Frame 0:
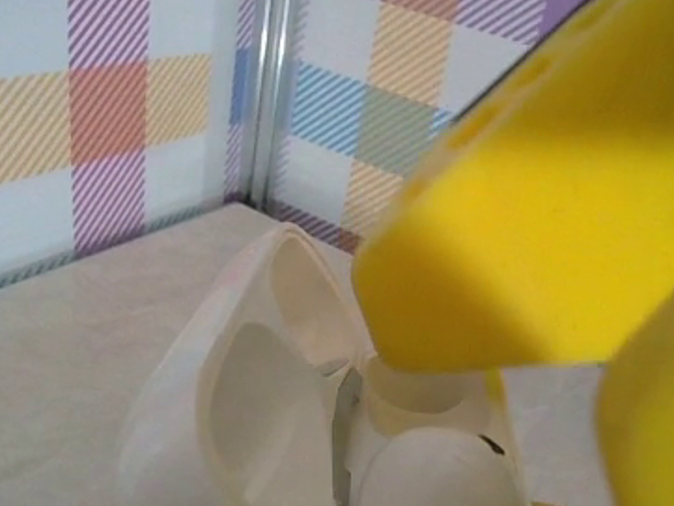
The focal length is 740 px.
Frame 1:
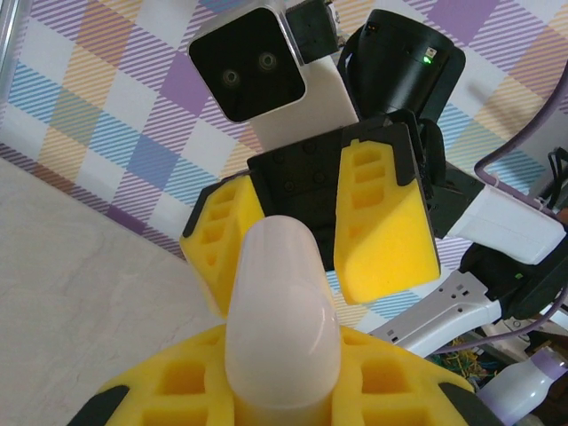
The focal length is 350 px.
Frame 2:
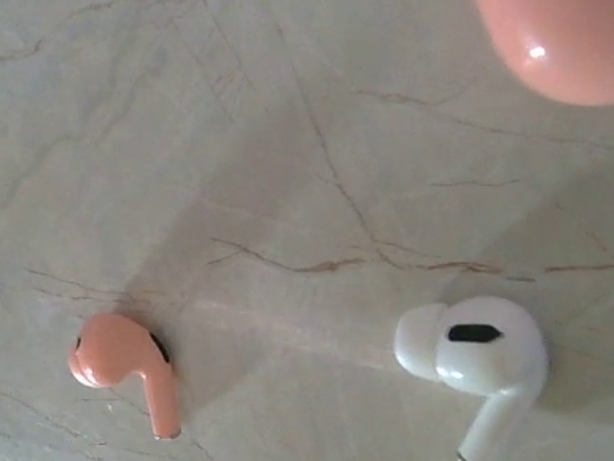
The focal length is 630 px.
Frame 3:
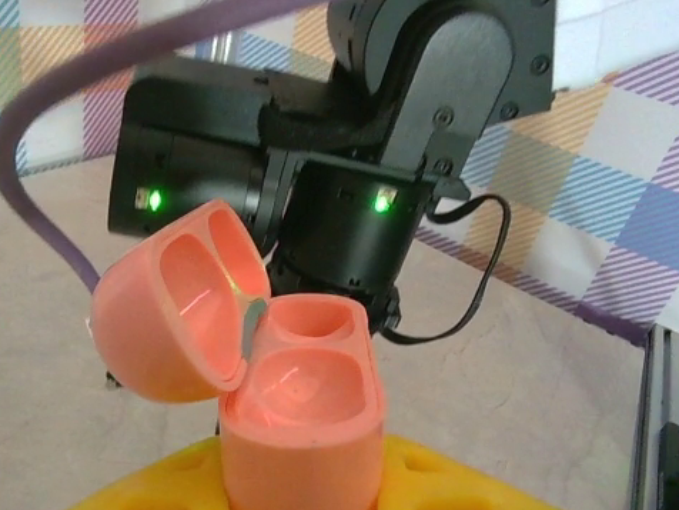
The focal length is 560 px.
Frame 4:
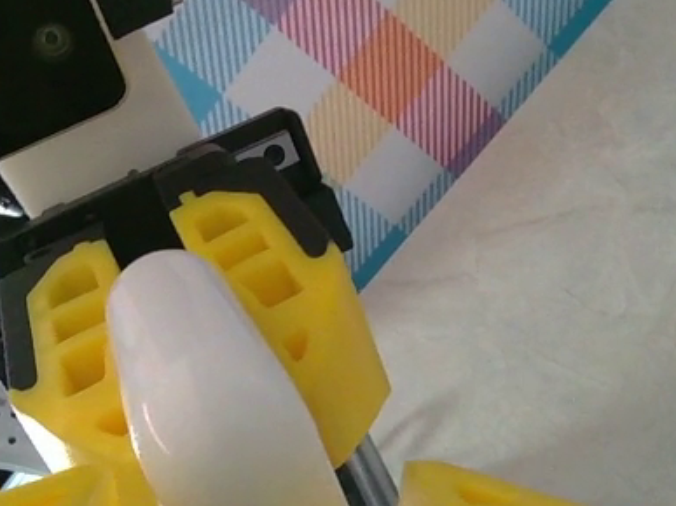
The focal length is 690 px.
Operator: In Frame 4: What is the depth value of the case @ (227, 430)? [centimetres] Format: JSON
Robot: {"answer_cm": 8.3}
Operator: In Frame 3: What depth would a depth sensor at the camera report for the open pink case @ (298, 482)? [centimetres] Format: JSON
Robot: {"answer_cm": 6.4}
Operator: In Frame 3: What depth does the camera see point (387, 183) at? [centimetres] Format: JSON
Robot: {"answer_cm": 20.9}
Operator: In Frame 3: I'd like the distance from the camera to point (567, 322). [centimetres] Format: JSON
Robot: {"answer_cm": 68.7}
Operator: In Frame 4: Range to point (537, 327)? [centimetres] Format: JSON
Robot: {"answer_cm": 56.9}
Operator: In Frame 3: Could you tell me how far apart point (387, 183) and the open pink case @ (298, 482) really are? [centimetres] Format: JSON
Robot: {"answer_cm": 15.6}
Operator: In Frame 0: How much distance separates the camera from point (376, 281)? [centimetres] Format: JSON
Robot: {"answer_cm": 8.0}
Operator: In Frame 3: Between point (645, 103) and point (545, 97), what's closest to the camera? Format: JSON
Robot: {"answer": "point (545, 97)"}
